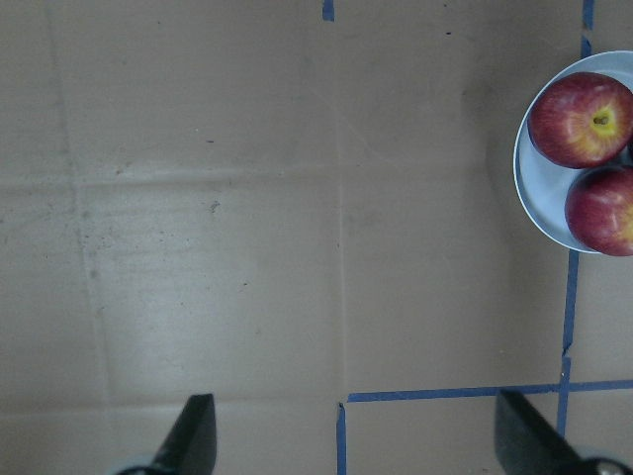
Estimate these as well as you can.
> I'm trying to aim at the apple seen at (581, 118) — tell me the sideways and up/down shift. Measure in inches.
7.7 in to the right; 5.2 in up
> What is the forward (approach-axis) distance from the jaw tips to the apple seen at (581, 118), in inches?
about 8.6 in
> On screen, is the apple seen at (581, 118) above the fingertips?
yes
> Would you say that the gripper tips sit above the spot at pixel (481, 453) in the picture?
yes
